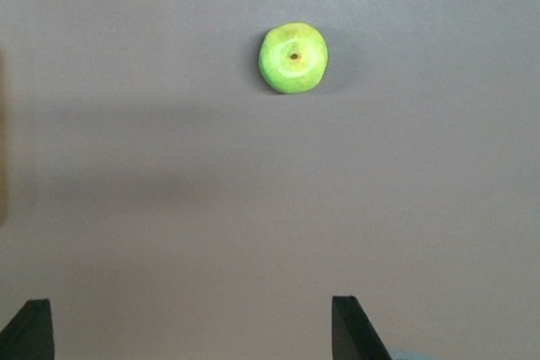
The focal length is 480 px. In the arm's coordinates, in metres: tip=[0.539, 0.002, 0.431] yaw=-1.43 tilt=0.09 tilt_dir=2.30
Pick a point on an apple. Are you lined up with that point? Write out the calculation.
Apple: pixel (292, 59)
Spot straight below the gripper: (237, 123)
Error right in the picture ≈ 0.061 m
Error up in the picture ≈ 0.079 m
Picture right, in the arm's axes = (cos(yaw), sin(yaw)) = (cos(-1.43), sin(-1.43)) = (0.140, -0.990)
Picture up, in the arm's axes = (-sin(yaw), cos(yaw)) = (0.990, 0.140)
Move = error right × picture right + error up × picture up = 0.061 × (0.140, -0.990) + 0.079 × (0.990, 0.140) = (0.087, -0.049) m
New position = tip + move = (0.539, 0.002) + (0.087, -0.049) = (0.626, -0.047) m
Distance to move = √(0.087² + (-0.049)²) = 0.100 m
Lined up (within 0.02 m)? 0.100 ≥ 0.02, so no
